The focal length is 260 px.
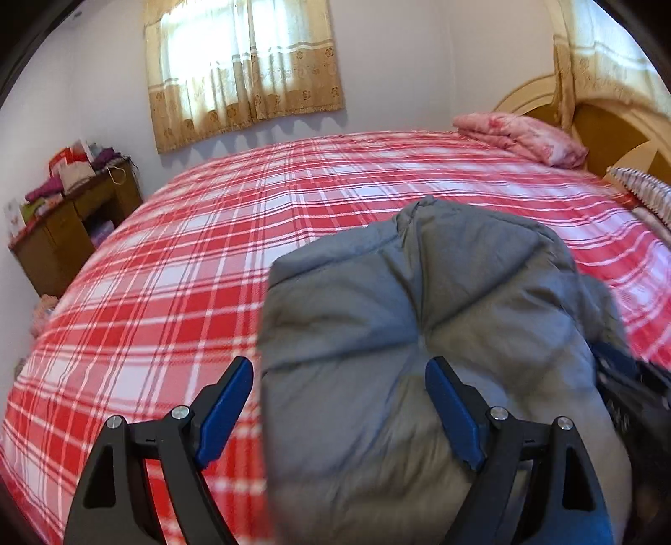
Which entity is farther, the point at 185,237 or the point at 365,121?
the point at 365,121

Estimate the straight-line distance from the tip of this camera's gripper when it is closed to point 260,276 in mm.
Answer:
186

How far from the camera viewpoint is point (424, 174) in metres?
0.512

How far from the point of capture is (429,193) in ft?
1.399

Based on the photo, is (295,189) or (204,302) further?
(295,189)

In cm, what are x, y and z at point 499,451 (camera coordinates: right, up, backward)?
(4.3, -4.4, -4.9)

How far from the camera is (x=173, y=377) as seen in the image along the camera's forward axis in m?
0.190

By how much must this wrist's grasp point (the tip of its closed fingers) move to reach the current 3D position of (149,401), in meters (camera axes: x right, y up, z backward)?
(-0.169, -0.067, -0.039)

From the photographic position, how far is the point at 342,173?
0.553 meters

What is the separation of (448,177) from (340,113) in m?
1.687

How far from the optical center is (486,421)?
6.3 centimetres

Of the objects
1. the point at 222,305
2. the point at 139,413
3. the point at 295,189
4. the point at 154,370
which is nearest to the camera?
the point at 139,413

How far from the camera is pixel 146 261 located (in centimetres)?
35.5

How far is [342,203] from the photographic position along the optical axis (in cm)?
41.9

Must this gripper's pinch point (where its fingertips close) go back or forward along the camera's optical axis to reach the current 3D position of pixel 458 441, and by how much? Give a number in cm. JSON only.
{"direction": "back", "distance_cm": 6.5}

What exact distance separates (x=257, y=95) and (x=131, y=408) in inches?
80.57

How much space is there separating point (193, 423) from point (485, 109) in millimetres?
2203

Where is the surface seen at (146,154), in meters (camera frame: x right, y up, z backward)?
(-1.647, 1.153, -1.529)

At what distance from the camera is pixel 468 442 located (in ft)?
0.198

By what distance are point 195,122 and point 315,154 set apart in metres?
1.533

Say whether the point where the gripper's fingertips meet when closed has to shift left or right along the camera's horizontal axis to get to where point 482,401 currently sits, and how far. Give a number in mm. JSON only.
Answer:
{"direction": "right", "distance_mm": 50}

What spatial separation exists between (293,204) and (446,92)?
2.189m

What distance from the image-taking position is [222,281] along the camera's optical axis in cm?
28.9

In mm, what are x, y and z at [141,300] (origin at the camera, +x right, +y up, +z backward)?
(-268, -16, -277)

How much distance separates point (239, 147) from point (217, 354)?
2.072 metres

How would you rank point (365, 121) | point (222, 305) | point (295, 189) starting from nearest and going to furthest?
1. point (222, 305)
2. point (295, 189)
3. point (365, 121)
